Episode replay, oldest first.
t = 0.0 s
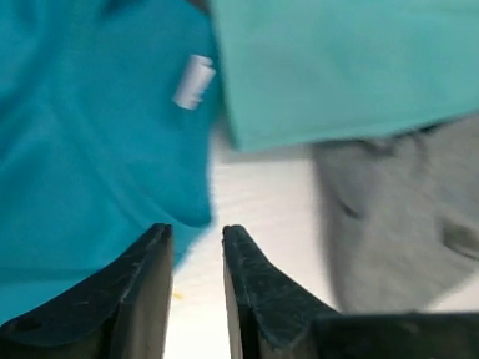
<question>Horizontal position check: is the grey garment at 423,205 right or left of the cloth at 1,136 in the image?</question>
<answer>right</answer>
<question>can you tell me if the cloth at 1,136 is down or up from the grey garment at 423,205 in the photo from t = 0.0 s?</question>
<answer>up</answer>
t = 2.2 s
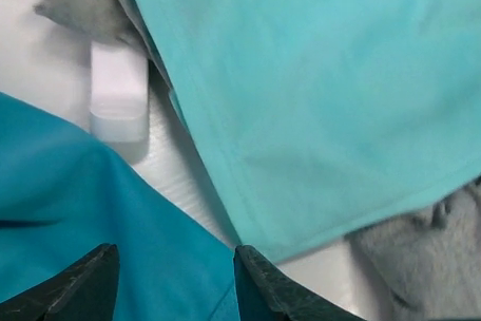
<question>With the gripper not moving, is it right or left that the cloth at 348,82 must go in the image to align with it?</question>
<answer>left</answer>
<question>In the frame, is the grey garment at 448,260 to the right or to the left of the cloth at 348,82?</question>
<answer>right</answer>
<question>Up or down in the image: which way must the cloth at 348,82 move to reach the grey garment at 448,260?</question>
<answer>down</answer>
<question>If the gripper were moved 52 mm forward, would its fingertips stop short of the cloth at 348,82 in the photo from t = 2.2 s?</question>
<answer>yes</answer>
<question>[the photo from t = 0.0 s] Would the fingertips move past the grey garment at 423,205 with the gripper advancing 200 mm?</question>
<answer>yes</answer>
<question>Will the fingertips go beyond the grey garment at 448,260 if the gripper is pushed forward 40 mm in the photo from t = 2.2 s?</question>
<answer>yes</answer>
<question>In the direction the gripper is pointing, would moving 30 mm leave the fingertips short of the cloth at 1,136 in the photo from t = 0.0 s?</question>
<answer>yes</answer>
